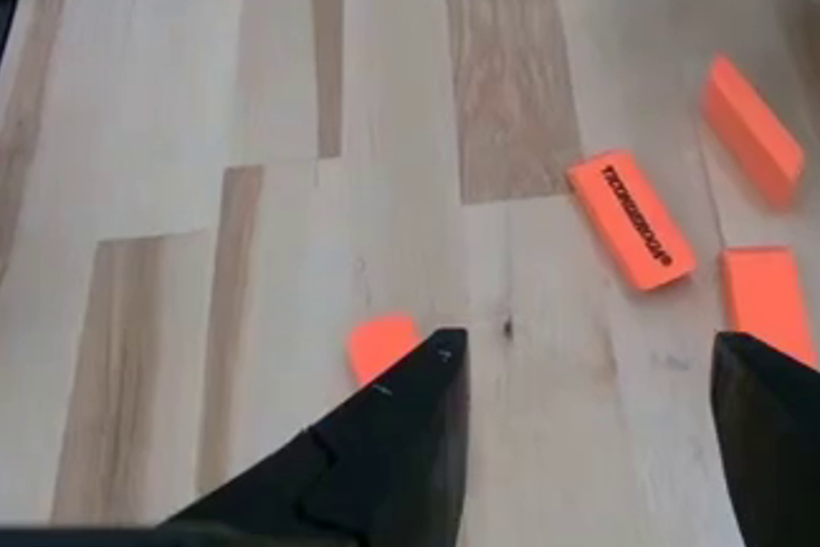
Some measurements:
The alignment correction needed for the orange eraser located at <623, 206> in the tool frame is 3 cm to the right and 4 cm down.
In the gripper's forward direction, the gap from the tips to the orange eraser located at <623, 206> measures 17 cm.
